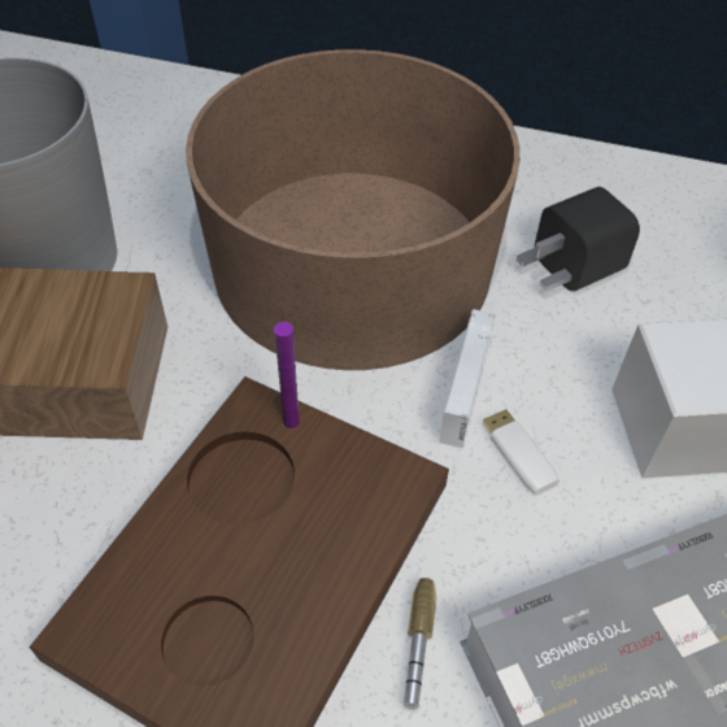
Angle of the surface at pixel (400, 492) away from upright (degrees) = 90
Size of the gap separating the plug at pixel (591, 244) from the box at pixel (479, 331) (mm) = 47
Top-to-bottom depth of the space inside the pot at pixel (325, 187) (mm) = 83
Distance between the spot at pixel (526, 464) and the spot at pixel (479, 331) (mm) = 71
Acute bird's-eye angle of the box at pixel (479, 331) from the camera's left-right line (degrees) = 74
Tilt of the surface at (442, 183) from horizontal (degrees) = 87
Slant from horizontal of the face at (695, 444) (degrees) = 90
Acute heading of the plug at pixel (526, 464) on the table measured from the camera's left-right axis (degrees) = 62
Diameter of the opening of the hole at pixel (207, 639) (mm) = 37
